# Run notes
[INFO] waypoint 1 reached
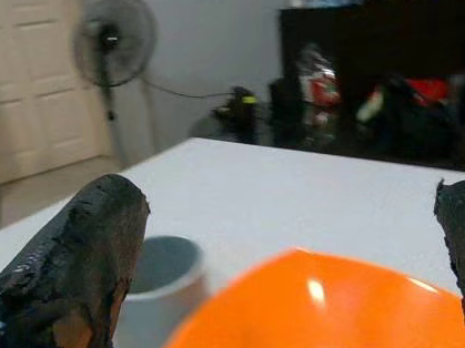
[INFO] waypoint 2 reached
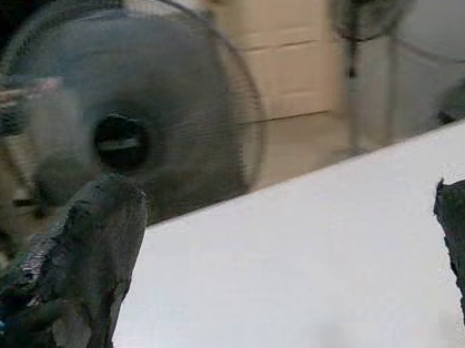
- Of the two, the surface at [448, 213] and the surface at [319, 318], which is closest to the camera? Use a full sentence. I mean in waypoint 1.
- Between the surface at [448, 213] and the surface at [319, 318], the one closer to the camera is the surface at [448, 213].
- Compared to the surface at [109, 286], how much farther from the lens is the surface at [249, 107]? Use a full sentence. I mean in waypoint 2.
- The distance from the camera to the surface at [249, 107] minus the distance to the surface at [109, 286] comes out to 653 millimetres.
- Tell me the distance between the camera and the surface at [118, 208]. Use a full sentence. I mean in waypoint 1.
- Seen from the camera, the surface at [118, 208] lies at a depth of 88 millimetres.
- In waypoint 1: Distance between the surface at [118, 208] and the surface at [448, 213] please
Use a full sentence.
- The actual distance between the surface at [118, 208] and the surface at [448, 213] is close to 67 millimetres.
